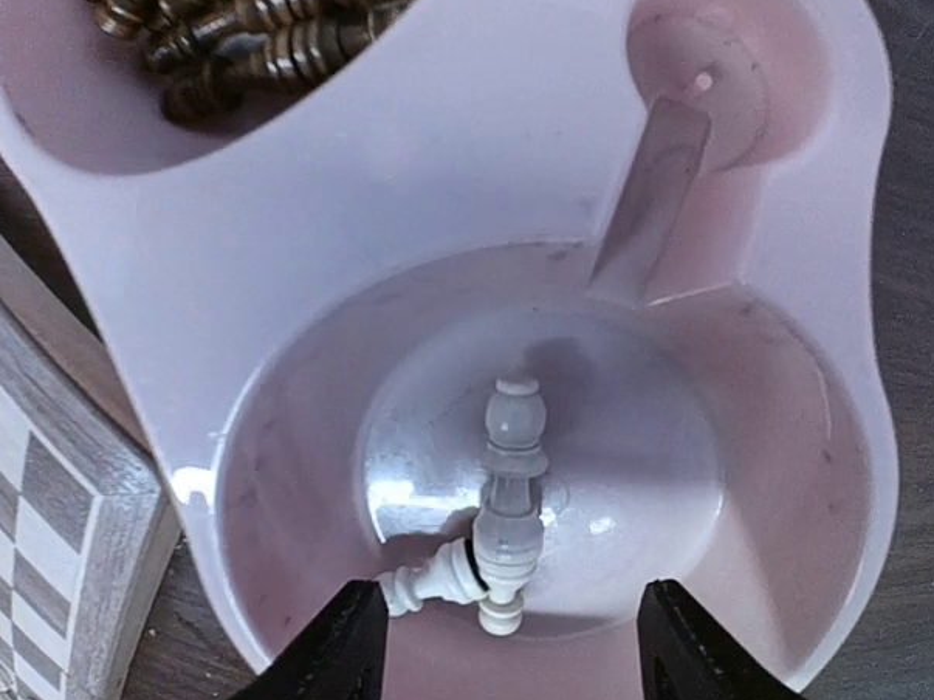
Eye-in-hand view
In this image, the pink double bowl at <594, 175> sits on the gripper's right.
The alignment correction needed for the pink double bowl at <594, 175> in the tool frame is 1.1 centimetres to the right and 7.9 centimetres up.
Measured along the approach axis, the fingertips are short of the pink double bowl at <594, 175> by 0.8 centimetres.
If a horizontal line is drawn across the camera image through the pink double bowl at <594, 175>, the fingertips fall below it.
